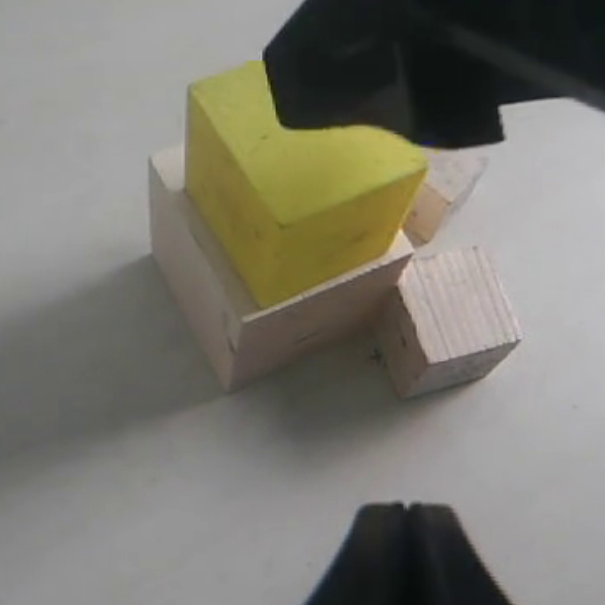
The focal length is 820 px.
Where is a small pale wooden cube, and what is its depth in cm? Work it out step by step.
Pixel: (447, 328)
Edge pixels: (378, 341), (507, 298)
Apparent span = √((507 - 378)² + (341 - 298)²) = 136 px
Actual span ≈ 6.4 cm
Distance from the camera = focal length × actual span / apparent span = 820 × 6.4 / 136 = 38.6 cm
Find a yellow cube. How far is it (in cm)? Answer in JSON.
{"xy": [301, 207], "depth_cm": 26.4}
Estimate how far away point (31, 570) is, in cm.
32.9
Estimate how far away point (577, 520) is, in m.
0.398
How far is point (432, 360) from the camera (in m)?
0.354
